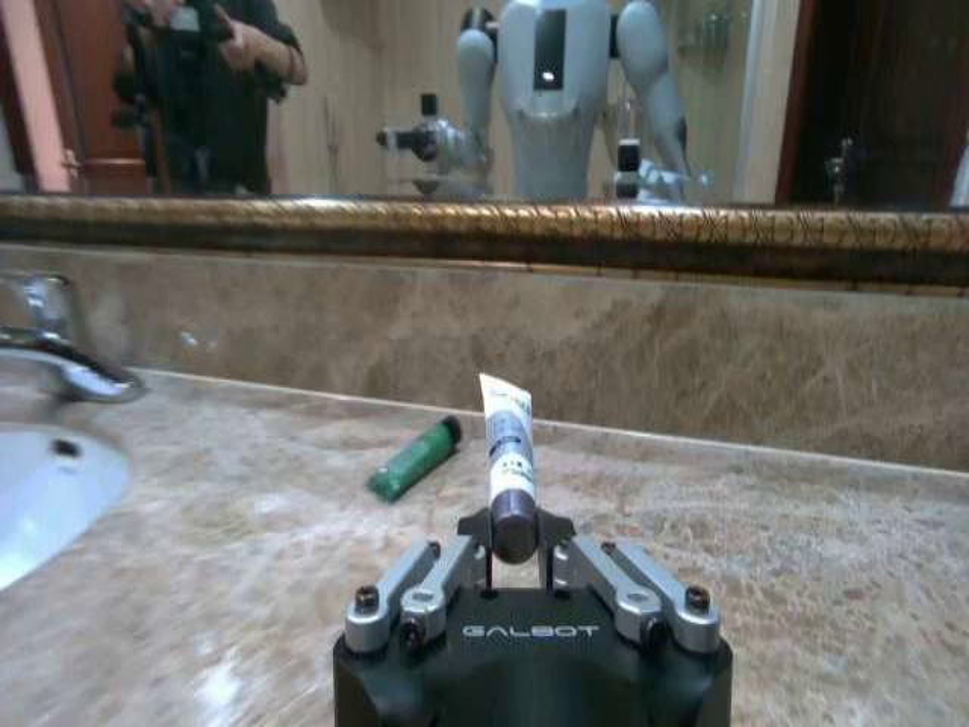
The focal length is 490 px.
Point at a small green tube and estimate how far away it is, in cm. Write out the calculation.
Position in the image: (432, 447)
Opposite edges: (377, 493), (460, 424)
Size in pixels = √((460 − 377)² + (493 − 424)²) = 108 px
Actual size ≈ 9.8 cm
Depth = focal length × actual size ÷ size in pixels = 490 × 9.8 ÷ 108 = 44.5 cm
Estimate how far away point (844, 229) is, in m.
0.420
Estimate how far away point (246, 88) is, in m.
1.488
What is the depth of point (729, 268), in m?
0.461
